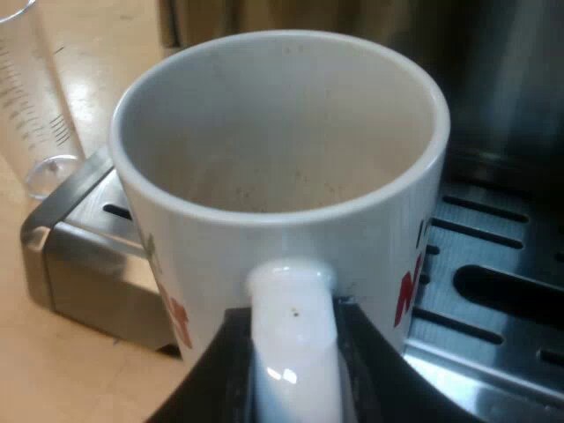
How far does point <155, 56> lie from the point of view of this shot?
0.444 m.

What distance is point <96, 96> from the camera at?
0.407 m.

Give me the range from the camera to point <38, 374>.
0.252 m.

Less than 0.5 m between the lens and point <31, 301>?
Yes.

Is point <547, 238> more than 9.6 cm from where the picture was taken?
Yes.

